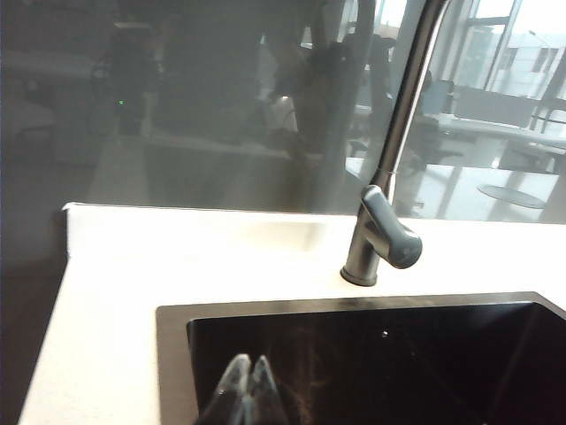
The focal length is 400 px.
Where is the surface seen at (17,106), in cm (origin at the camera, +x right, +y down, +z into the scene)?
(-25.6, -10.0, 37.8)

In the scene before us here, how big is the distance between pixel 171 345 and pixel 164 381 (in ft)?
0.127

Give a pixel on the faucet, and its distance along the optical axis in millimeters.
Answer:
(382, 232), 401 millimeters

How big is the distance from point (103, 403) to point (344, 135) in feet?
1.249

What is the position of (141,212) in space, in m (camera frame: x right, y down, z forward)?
(-0.166, -0.001, 0.449)

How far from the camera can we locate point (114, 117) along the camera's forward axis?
411 mm

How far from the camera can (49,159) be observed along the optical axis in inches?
15.92

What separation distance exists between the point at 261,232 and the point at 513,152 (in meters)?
0.410

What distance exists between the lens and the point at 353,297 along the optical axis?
444 millimetres

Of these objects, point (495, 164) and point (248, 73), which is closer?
point (248, 73)

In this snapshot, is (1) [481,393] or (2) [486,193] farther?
(2) [486,193]

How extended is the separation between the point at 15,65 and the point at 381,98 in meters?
0.391

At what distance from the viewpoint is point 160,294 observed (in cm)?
39.6

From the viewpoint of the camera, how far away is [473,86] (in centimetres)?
55.0

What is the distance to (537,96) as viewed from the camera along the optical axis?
58.9cm

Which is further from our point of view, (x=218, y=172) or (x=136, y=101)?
(x=218, y=172)

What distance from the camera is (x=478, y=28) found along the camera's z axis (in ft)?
1.698

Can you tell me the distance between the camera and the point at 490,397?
0.549 metres
